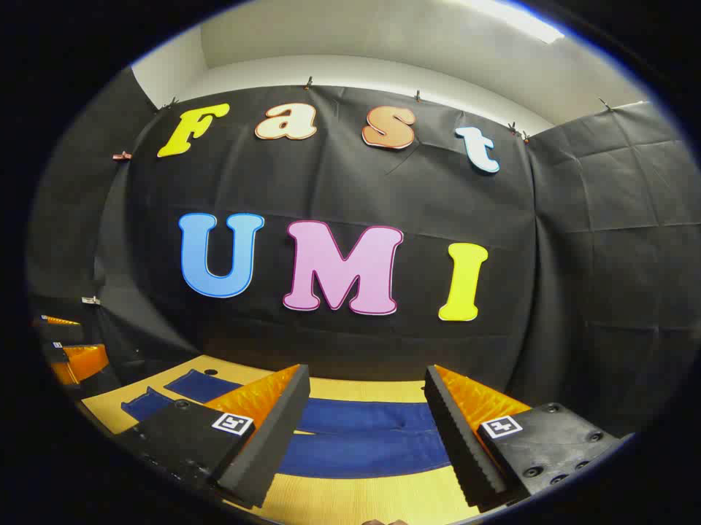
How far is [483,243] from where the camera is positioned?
72.1 centimetres

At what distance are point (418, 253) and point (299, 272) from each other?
1.183ft

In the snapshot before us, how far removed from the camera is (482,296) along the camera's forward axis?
2.366 ft

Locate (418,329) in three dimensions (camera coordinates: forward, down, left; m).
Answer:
(0.708, 0.247, -0.220)

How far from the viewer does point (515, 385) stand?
699mm

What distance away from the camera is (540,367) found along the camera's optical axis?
2.055 feet

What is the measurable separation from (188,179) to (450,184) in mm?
936

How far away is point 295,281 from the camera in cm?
66.4

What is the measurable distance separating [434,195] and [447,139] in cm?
30.4

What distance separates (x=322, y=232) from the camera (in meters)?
0.67

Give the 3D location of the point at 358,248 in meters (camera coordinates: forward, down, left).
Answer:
(0.673, -0.047, -0.024)

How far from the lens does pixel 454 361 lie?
0.73m

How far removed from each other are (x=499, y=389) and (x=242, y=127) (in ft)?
5.32

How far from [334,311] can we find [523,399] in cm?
92.3

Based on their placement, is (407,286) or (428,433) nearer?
(428,433)

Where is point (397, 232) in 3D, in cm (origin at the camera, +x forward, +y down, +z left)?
(68.3, -10.1, -14.0)

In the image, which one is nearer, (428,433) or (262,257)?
(428,433)

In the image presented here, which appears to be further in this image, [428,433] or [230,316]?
[230,316]

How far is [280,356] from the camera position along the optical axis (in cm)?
69.0

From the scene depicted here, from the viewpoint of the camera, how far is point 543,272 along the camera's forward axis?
2.360 feet

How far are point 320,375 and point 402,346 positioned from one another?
0.976ft
